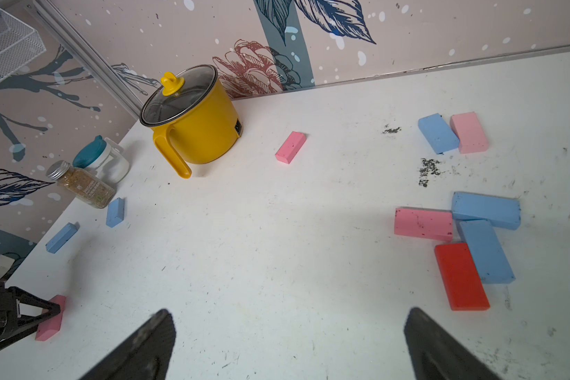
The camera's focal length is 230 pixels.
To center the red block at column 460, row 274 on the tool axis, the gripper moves 6.8 in right and 3.7 in down.
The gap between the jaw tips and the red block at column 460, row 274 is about 9.0 in.
